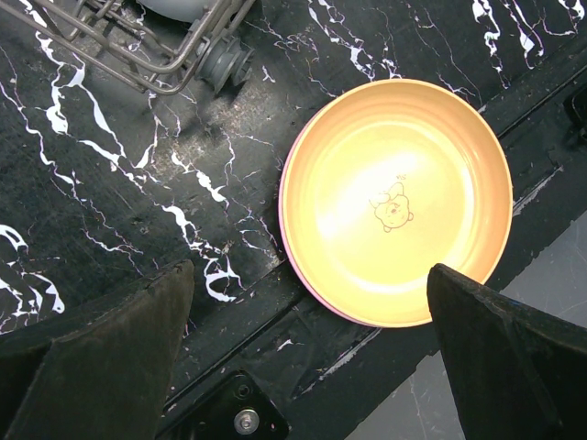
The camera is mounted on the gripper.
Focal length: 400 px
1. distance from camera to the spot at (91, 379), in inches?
From the viewpoint of this photo, the spot at (91, 379) is 3 inches away.
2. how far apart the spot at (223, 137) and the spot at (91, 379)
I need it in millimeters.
As the crow flies, the spot at (223, 137) to the spot at (91, 379) is 256 millimeters.
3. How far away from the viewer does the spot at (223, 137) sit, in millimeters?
Looking through the camera, the spot at (223, 137) is about 321 millimeters away.
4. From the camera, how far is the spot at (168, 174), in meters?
The spot at (168, 174) appears at a camera distance of 0.31 meters.
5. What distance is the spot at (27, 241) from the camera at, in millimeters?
The depth of the spot at (27, 241) is 290 millimeters.
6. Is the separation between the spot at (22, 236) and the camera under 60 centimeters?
Yes.
